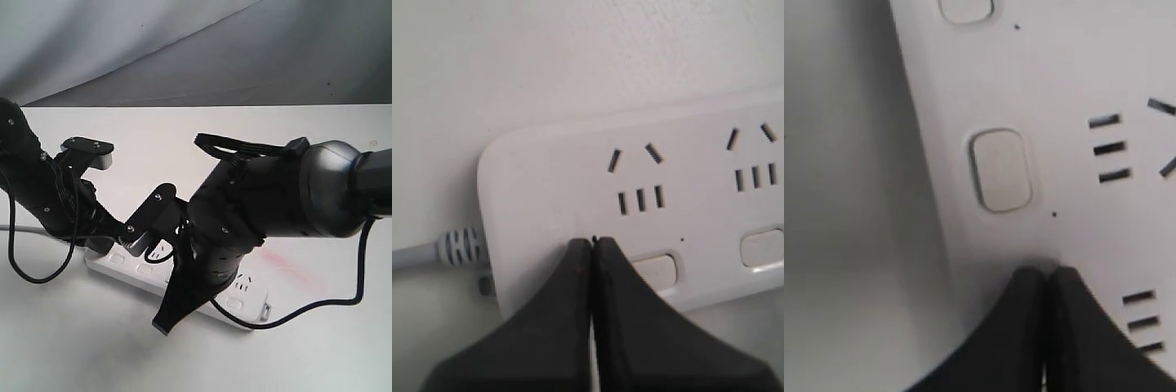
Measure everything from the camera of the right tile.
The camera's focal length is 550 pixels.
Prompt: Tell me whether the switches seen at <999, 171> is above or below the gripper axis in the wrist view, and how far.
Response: The switches seen at <999, 171> is 4 cm up.

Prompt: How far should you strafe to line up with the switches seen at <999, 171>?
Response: I'd say 1 cm left.

